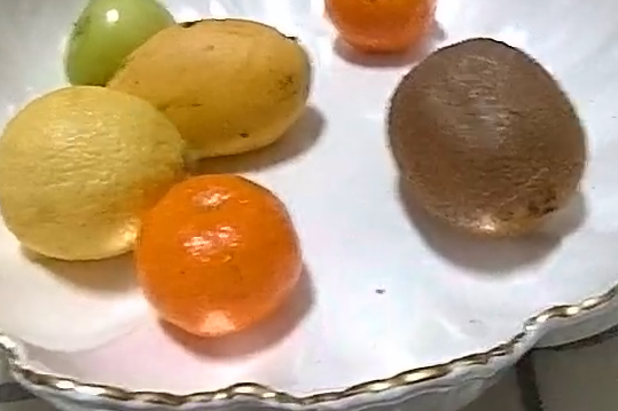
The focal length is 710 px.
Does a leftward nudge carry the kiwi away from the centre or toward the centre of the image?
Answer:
Toward the centre.
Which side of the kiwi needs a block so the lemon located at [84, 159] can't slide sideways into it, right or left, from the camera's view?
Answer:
Left.
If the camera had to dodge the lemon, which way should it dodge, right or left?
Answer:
Right.
